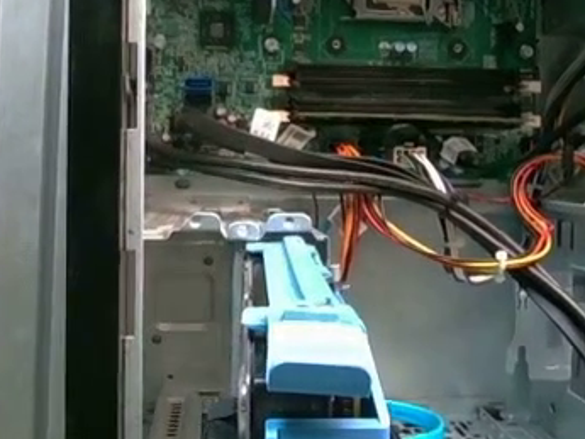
the cage at (197, 309) range from camera = 0.415 m
distance between the spot at pixel (7, 380) and the cage at (197, 309) = 0.124 m
real distance the spot at pixel (541, 360) to the spot at pixel (406, 5) = 0.216 m
the spot at pixel (7, 380) z-depth = 0.408 m
dist the spot at pixel (173, 99) to the spot at pixel (29, 105) = 0.091 m
